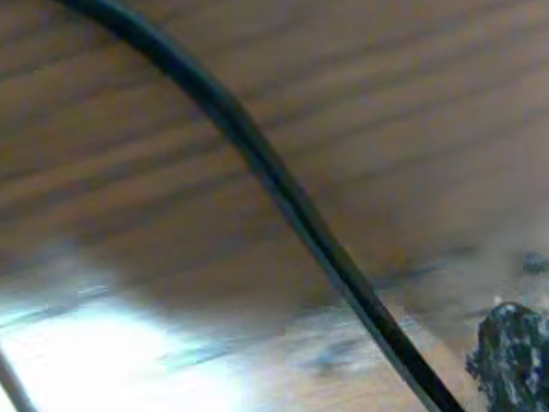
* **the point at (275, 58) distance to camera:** 3.7 inches
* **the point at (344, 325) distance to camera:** 4.3 inches
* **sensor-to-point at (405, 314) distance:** 4.4 inches
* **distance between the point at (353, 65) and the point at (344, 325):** 1.8 inches
